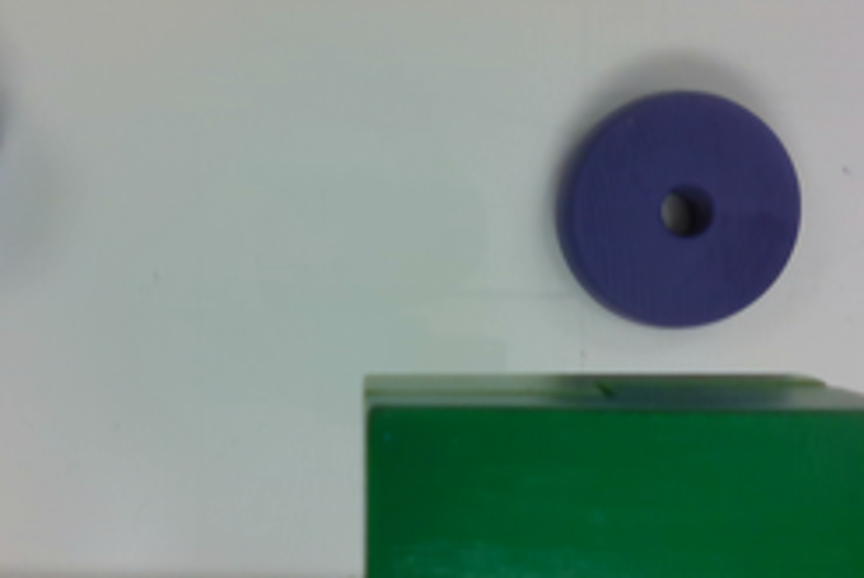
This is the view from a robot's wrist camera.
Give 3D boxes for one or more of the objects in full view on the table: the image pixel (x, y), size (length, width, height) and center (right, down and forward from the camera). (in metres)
- purple round block: [683, 208]; [0.075, 0.073, 0.017]; [0.079, -0.025, 0.367] m

